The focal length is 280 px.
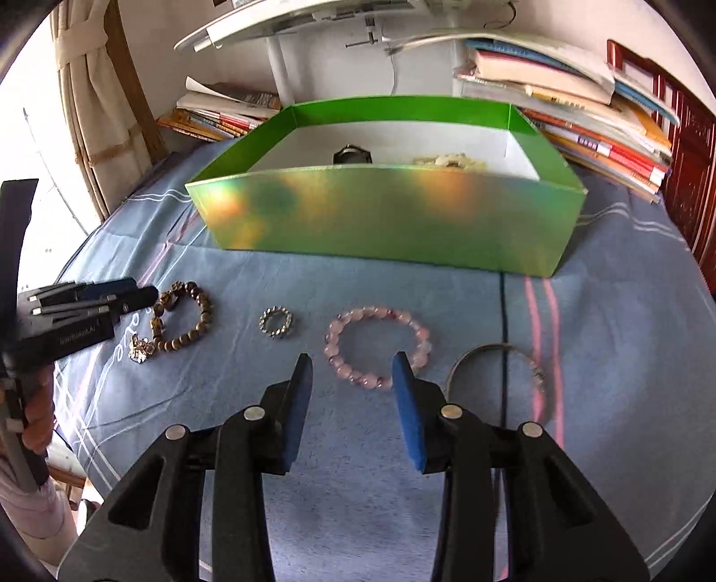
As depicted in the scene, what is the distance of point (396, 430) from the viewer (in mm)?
121

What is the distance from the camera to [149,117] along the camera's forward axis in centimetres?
40.0

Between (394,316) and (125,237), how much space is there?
41.6cm

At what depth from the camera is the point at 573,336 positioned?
12.9 centimetres

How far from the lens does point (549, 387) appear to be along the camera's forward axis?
4.57 inches

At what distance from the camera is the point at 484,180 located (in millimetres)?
122

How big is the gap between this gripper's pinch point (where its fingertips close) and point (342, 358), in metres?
0.020

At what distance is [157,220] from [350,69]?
0.467 m

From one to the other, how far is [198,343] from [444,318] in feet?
0.546

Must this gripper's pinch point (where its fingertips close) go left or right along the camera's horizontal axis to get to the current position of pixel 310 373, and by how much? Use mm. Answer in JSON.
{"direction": "left", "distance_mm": 20}

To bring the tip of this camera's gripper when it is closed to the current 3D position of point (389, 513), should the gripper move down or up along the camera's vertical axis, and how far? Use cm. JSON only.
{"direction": "down", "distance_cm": 6.5}

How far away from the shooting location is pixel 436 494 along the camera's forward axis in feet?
0.317

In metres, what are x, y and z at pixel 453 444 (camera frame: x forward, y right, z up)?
(0.064, 0.027, -0.042)

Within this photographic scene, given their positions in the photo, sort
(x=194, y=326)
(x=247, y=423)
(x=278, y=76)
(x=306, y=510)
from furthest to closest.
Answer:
(x=278, y=76) > (x=194, y=326) > (x=306, y=510) > (x=247, y=423)

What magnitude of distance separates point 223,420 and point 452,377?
0.427ft

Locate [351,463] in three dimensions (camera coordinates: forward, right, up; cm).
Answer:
(11.3, -0.1, -8.2)

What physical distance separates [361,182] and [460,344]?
0.347 ft

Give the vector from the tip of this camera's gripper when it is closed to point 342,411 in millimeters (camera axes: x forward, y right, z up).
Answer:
(2, -7, -25)

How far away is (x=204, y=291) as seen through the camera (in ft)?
0.663

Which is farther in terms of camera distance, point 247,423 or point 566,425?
point 566,425

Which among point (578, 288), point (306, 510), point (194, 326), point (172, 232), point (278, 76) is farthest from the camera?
point (278, 76)

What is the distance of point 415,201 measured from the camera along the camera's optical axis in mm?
145

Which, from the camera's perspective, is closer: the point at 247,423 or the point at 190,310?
the point at 247,423

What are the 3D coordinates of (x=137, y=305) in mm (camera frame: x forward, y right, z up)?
(158, -161, -11)

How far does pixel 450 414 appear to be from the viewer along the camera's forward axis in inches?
2.91

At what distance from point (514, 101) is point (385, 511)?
38.0 centimetres

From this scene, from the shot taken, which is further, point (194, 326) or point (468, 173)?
point (194, 326)
